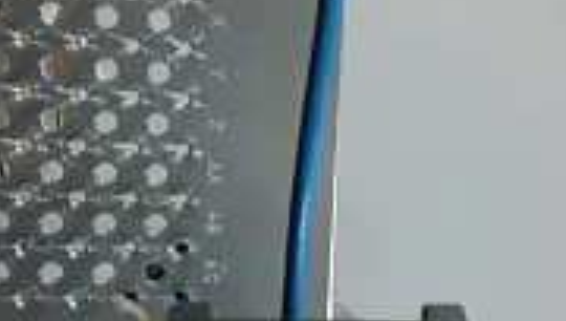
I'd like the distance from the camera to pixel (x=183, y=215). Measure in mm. Looks like 376 mm.
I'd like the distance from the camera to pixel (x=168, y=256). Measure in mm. Looks like 376 mm.
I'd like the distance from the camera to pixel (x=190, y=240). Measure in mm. Looks like 377 mm.
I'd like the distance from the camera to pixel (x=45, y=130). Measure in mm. Looks like 366 mm.
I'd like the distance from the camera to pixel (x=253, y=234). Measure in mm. Looks like 381 mm.
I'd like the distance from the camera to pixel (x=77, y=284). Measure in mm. Looks like 372 mm.
